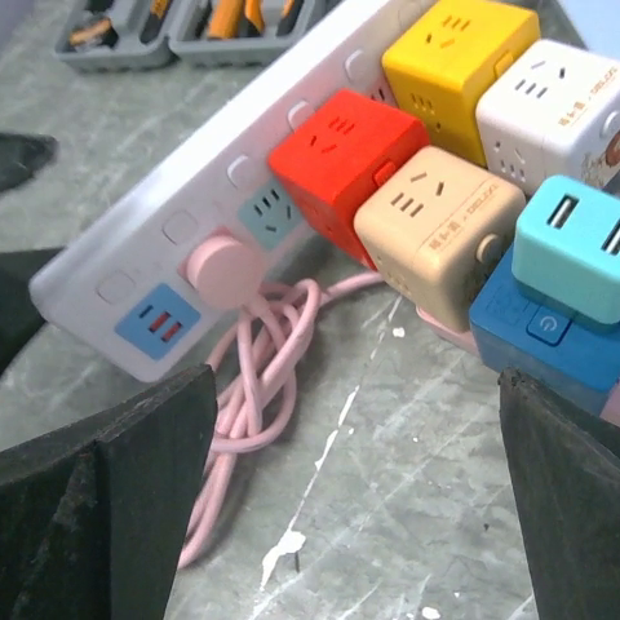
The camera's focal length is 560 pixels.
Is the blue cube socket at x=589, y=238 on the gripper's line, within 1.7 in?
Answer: No
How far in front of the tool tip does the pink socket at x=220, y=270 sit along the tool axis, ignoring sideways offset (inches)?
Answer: About 4.4 in
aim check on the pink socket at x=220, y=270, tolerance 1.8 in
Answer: No
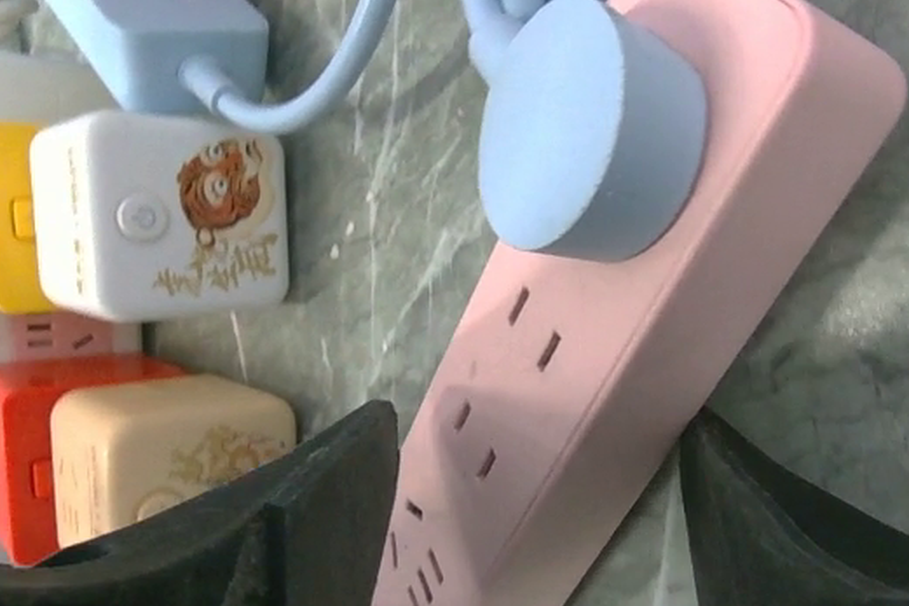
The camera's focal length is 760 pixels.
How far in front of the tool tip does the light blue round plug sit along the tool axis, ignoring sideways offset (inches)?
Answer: About 0.2 in
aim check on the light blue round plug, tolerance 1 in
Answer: No
